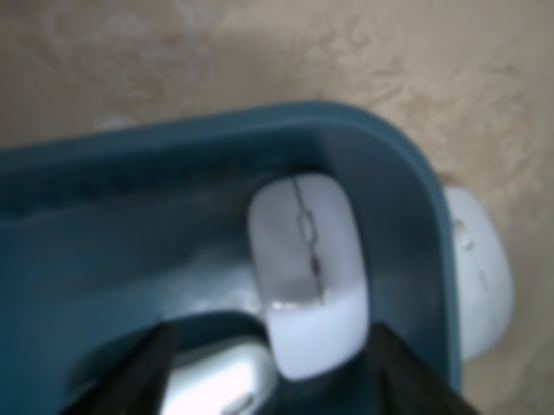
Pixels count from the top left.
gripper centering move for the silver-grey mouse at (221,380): left by 3 cm, down by 4 cm
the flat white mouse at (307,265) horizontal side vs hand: right
